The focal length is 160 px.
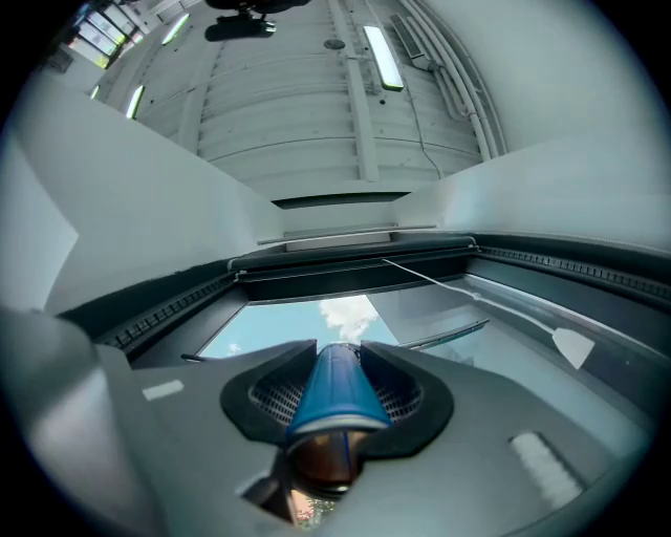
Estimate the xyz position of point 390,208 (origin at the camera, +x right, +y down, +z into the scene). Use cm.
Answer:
(37.2, -40.0, 107.7)

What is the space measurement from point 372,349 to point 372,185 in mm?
1256

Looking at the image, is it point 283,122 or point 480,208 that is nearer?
point 480,208

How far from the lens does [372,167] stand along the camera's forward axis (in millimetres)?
1124

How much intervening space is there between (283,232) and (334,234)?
52.4 cm

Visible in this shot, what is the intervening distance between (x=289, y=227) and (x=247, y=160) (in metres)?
0.87

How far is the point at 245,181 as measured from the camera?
3.997 ft

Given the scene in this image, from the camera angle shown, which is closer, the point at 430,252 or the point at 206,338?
the point at 206,338

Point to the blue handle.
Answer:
(337,389)

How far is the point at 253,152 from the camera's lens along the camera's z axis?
3.846 feet

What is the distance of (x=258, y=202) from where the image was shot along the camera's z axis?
58.9 centimetres

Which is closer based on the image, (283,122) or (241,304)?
(241,304)

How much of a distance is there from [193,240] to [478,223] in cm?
77.6

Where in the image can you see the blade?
[446, 335]

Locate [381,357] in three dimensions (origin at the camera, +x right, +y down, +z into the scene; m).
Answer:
(0.023, 0.052, 0.079)

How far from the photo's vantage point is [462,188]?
0.45 m

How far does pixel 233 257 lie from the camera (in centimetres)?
39.0

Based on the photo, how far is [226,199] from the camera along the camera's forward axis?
368 millimetres

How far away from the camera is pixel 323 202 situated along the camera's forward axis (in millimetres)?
1159
